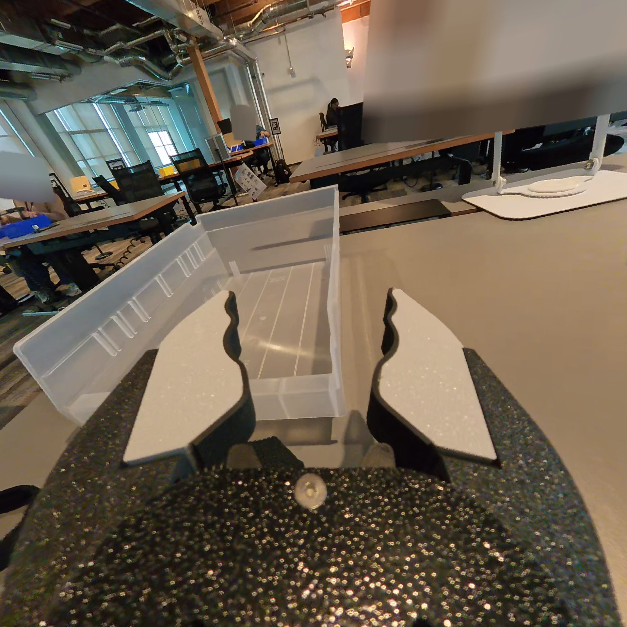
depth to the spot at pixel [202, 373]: 7.8cm
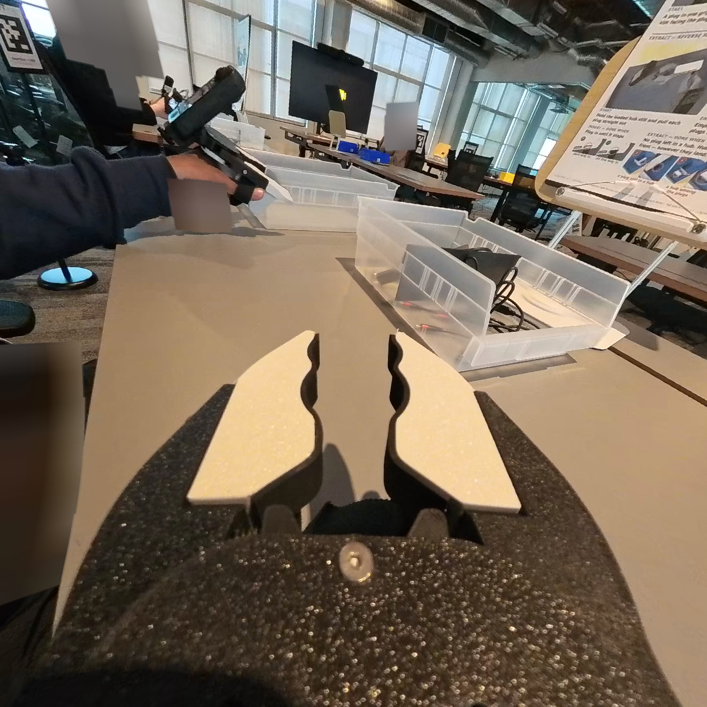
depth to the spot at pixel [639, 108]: 43.3cm
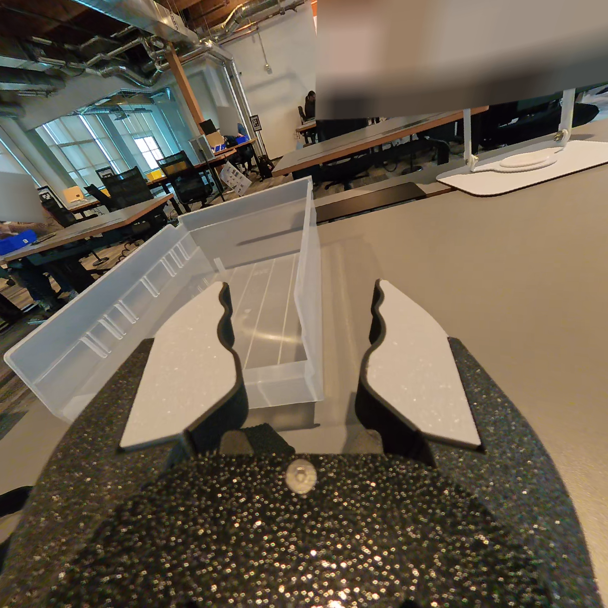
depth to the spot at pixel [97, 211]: 470.8cm
